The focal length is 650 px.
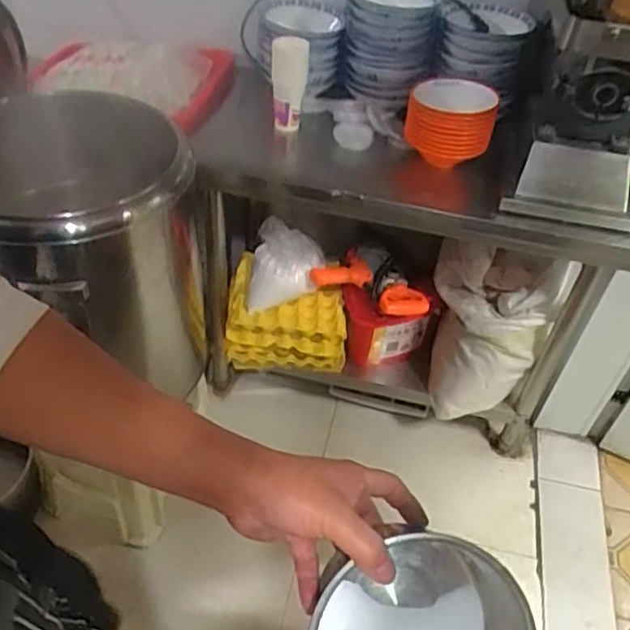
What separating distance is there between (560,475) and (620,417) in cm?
22.4

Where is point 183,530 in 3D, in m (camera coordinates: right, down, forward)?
(-0.293, 0.482, 1.445)

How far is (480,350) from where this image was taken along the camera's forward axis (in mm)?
1481

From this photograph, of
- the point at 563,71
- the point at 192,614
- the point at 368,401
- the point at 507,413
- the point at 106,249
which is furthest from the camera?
the point at 368,401

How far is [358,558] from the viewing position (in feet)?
1.378

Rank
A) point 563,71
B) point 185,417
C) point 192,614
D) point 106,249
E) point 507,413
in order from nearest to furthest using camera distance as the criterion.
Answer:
1. point 185,417
2. point 106,249
3. point 563,71
4. point 192,614
5. point 507,413

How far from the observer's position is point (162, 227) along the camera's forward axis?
1.142m

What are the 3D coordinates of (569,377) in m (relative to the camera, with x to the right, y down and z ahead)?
(0.620, 0.151, 1.574)

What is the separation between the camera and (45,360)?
1.397 feet

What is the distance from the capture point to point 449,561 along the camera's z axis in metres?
0.519

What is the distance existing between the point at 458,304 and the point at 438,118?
0.488 metres

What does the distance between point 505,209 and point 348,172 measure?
0.983ft

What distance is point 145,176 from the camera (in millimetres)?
1043

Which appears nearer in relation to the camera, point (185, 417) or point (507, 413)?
point (185, 417)

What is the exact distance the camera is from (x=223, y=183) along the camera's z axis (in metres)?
1.260

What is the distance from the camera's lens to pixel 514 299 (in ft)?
4.712

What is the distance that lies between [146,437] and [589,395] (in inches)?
56.16

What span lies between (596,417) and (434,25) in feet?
3.501

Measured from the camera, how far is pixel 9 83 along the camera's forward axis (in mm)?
1097

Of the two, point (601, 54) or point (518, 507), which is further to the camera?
point (518, 507)

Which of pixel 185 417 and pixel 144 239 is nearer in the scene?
pixel 185 417

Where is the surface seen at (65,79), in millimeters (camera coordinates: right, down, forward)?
(-539, -508, 1395)

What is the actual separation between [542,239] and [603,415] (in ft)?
2.376
